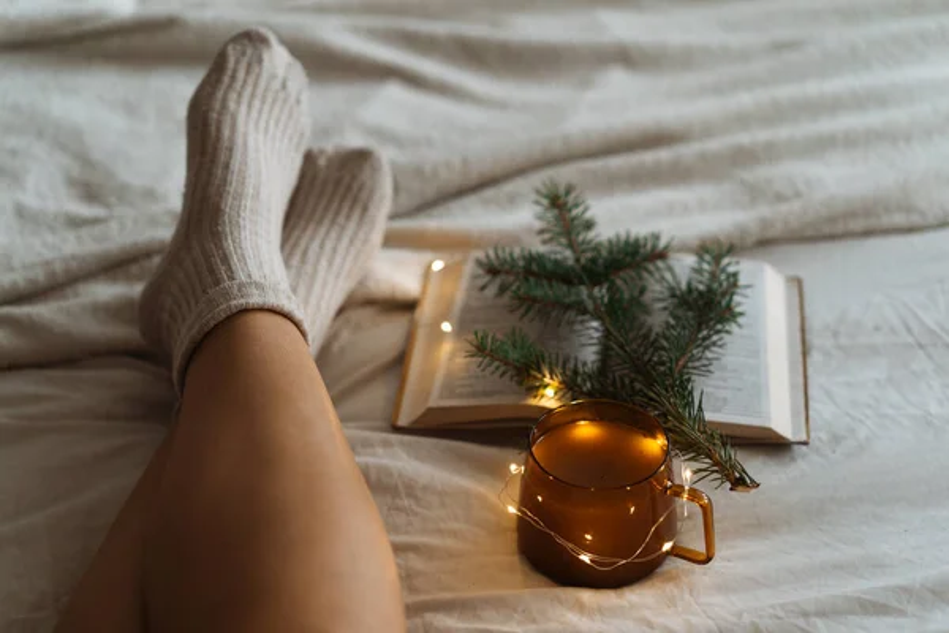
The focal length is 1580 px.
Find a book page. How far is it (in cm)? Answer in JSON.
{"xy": [742, 361], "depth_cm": 103.1}
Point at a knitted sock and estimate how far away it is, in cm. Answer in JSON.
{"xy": [231, 198], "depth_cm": 112.1}
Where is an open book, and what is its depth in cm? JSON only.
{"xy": [487, 399], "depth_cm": 102.0}
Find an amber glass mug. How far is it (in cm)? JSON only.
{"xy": [603, 497], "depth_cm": 87.2}
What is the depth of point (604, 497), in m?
0.87
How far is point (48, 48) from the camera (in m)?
1.32
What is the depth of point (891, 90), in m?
1.25
